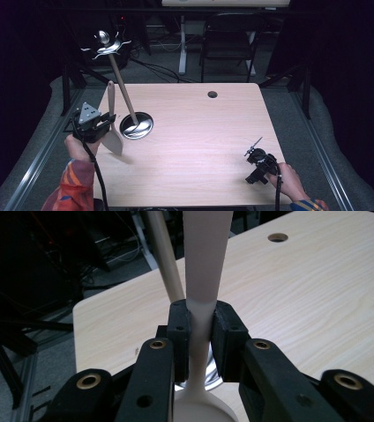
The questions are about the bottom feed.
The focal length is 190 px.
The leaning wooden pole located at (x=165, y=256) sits 19 cm from the camera.
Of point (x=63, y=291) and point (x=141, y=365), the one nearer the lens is point (x=141, y=365).
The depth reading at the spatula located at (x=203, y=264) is 8 cm.
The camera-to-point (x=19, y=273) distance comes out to 122 cm.
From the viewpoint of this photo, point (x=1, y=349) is 104 cm away.
